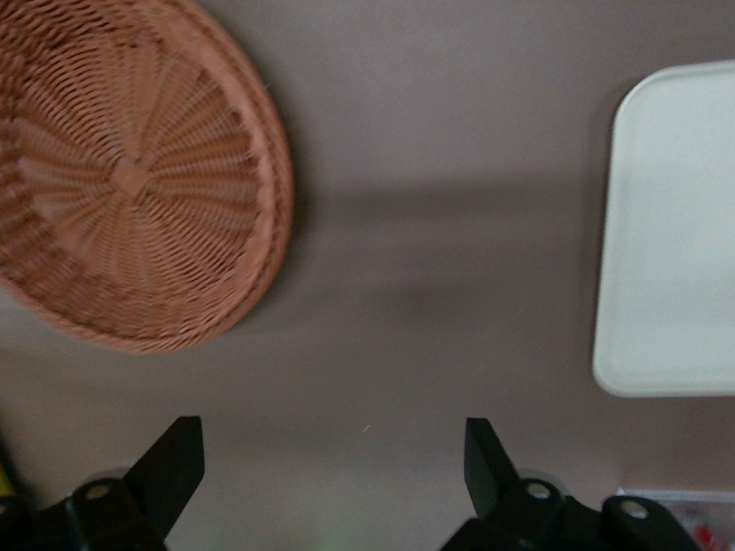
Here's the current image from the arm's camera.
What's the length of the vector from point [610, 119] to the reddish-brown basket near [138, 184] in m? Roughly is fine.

0.39 m.

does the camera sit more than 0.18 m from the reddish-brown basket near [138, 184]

Yes.

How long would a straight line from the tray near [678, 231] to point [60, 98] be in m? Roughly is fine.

0.51 m.

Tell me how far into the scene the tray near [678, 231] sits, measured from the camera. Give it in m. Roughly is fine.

0.35 m.

